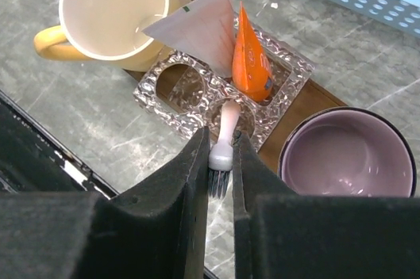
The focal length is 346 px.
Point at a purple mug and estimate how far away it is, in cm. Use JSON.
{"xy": [347, 152], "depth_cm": 30.0}
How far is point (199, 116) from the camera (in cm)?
25.0
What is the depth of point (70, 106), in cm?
37.5
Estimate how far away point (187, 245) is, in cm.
7.8
